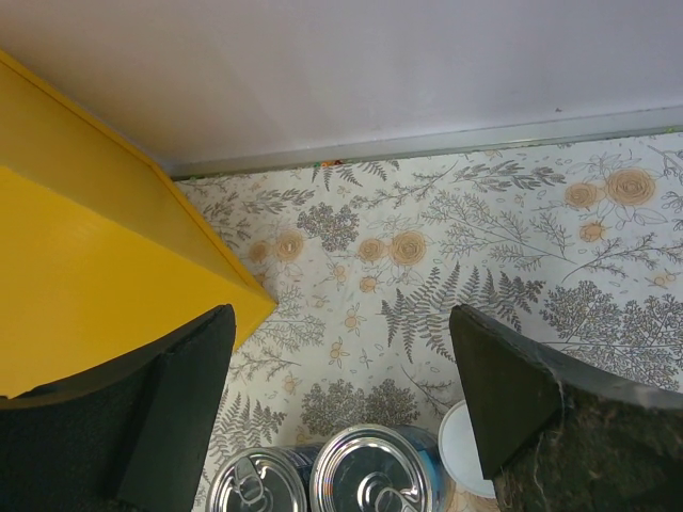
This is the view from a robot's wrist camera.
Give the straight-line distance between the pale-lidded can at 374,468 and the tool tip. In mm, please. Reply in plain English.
Around 182 mm, I'd say.
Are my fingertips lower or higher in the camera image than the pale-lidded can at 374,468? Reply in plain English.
The fingertips are higher in the camera image.
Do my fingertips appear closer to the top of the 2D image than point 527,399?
Yes.
